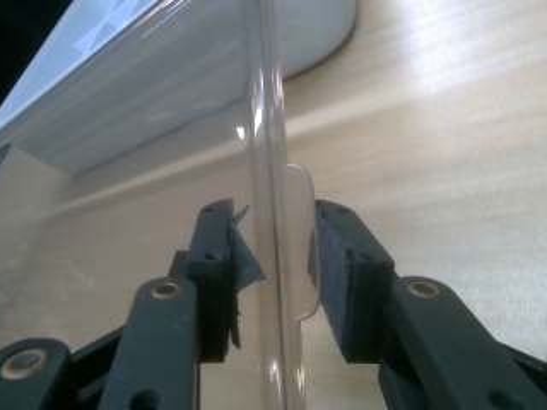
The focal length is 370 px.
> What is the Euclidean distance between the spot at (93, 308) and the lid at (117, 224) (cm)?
5.6 centimeters
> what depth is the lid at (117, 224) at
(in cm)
24.2 centimeters
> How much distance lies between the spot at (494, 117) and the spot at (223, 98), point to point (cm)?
14.1 centimeters
